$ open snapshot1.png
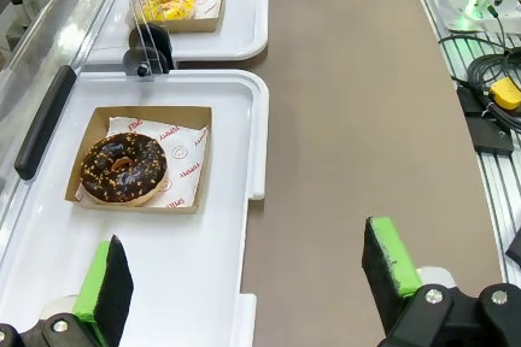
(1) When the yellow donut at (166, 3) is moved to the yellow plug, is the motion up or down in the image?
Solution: Down
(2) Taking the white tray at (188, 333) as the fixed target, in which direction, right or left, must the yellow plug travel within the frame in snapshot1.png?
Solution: Left
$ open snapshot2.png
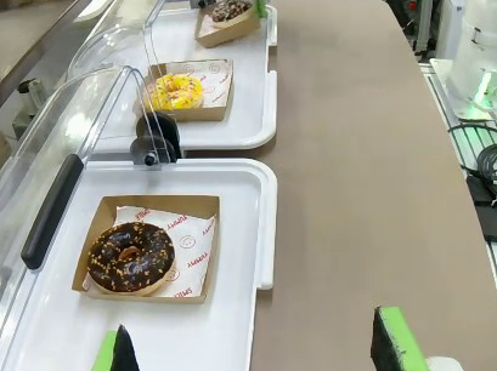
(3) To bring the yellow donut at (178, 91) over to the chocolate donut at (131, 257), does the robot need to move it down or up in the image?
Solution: Down
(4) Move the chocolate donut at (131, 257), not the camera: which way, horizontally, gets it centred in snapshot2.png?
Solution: Right
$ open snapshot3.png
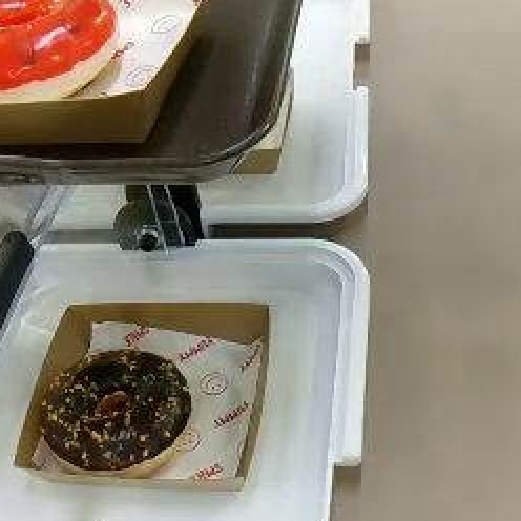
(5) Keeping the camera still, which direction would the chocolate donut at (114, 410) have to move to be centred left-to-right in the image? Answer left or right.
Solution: Right
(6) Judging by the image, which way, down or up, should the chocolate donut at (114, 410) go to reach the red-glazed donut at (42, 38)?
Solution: Up
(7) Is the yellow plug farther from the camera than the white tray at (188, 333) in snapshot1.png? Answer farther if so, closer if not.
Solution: Farther
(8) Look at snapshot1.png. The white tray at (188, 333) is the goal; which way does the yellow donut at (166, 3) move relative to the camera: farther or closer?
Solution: Closer
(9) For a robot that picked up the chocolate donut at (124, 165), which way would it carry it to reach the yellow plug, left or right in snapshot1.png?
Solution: Right
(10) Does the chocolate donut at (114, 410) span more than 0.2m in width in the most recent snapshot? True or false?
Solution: False
